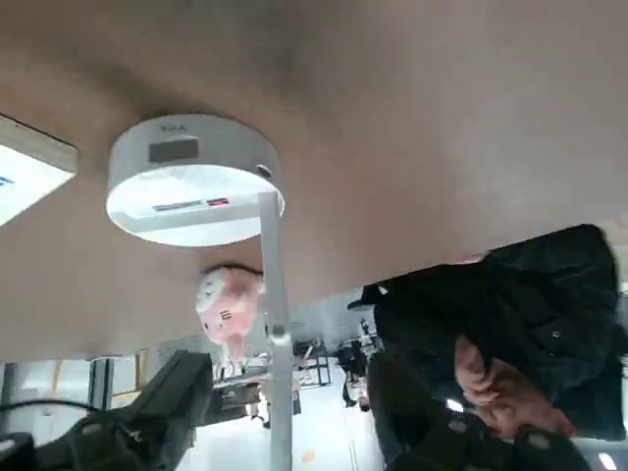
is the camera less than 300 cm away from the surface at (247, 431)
no
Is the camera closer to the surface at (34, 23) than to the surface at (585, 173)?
yes
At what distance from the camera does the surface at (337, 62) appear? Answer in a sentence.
The camera is 20.6 cm from the surface at (337, 62).
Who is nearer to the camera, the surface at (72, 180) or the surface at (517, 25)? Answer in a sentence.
The surface at (517, 25) is the nearer one.
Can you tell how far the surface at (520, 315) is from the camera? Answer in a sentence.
I'd estimate 73.0 cm.
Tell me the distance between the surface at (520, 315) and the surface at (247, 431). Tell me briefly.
Straight line: 412.1 cm.
